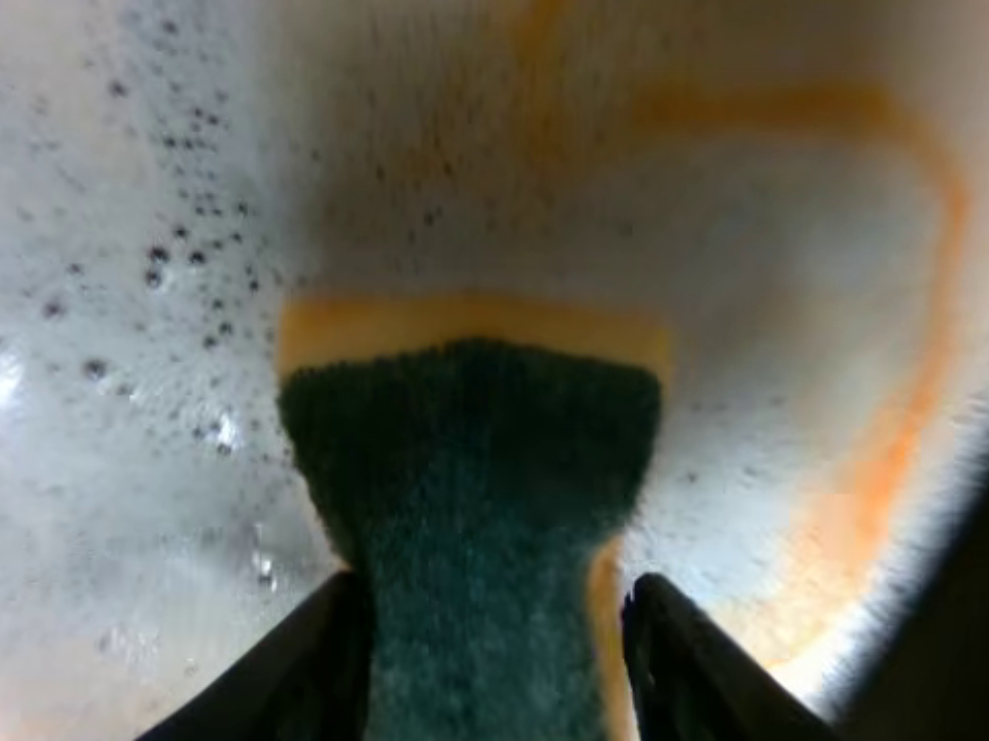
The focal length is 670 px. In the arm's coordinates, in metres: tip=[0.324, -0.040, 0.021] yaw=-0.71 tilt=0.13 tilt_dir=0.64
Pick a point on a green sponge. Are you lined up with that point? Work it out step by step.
Green sponge: pixel (474, 517)
Where the gripper would land: (488, 551)
Offset right in the image ≈ -0.002 m
Offset up in the image ≈ 0.006 m
Image right, in the arm's axes = (cos(yaw), sin(yaw)) = (cos(-0.71), sin(-0.71)) = (0.758, -0.652)
Image up, in the arm's axes = (-sin(yaw), cos(yaw)) = (0.652, 0.758)
Move = offset right × image right + offset up × image up = -0.002 × (0.758, -0.652) + 0.006 × (0.652, 0.758) = (0.002, 0.006) m
Goal = tip + move = (0.324, -0.040) + (0.002, 0.006) = (0.326, -0.034) m
Distance to move = √(0.002² + 0.006²) = 0.006 m
Lined up (within 0.02 m)? 0.006 < 0.02, so yes
